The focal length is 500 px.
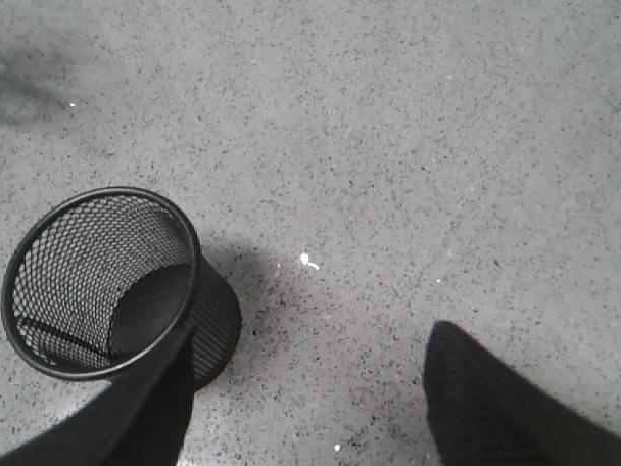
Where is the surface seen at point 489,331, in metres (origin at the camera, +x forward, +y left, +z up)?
(0.290, -0.103, -0.057)

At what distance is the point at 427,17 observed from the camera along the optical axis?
15.65 inches

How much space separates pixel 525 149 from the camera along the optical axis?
338mm

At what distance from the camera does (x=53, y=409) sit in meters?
0.30

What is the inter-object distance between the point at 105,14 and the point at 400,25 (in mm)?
252

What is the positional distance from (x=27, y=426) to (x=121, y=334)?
7.1 centimetres

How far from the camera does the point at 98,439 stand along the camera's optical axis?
7.2cm

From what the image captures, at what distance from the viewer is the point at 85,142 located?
37.5 cm

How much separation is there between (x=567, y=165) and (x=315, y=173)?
16.6 cm

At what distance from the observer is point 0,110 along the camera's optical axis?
395 mm

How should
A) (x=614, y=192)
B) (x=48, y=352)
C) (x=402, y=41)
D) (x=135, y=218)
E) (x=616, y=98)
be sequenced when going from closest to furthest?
1. (x=48, y=352)
2. (x=135, y=218)
3. (x=614, y=192)
4. (x=616, y=98)
5. (x=402, y=41)

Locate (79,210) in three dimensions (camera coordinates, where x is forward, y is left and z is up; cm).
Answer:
(24.6, 11.3, 1.1)

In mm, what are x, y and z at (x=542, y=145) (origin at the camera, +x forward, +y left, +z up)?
(338, -156, 59)

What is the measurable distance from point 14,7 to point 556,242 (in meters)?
0.48

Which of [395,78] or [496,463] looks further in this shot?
[395,78]

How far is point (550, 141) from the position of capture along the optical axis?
33.9 cm

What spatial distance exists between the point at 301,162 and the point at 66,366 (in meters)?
0.19

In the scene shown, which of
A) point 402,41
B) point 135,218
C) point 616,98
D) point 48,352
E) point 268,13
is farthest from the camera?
point 268,13

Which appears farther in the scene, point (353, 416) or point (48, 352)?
point (353, 416)

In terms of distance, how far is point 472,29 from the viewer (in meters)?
0.39

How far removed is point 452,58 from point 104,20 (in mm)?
292

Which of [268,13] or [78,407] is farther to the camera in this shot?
[268,13]

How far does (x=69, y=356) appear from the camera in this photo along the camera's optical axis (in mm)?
246
